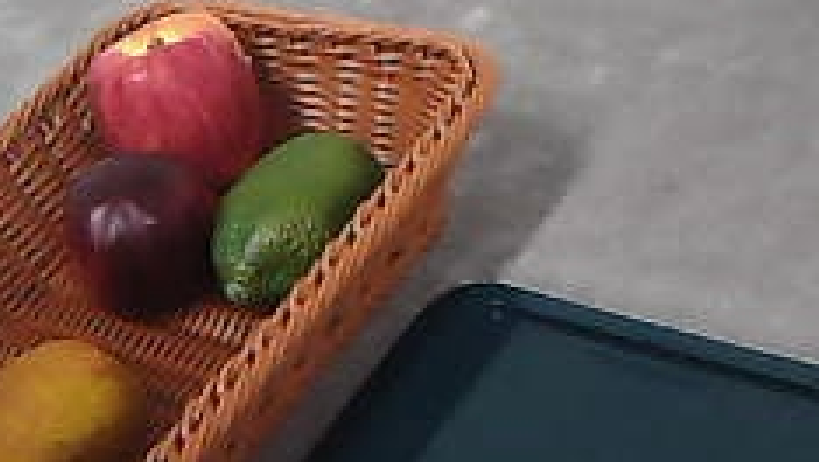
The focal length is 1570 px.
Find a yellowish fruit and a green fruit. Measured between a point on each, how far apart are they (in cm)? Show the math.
Yellowish fruit: at (54, 425), depth: about 54.0 cm
Green fruit: at (299, 211), depth: about 58.0 cm
Gap in the image plane: about 11.4 cm
Depth gap = 58.0 - 54.0 = 4.0 cm
Distance = sqrt(gap in the image plane^2 + depth gap^2) = sqrt(11.4^2 + 4.0^2) = 12.1 cm
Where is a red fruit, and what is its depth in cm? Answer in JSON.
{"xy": [183, 89], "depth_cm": 62.4}
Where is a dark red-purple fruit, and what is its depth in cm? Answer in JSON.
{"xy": [134, 218], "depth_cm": 59.2}
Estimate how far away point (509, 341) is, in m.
0.58
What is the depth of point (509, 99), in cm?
69.7
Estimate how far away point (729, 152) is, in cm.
63.9
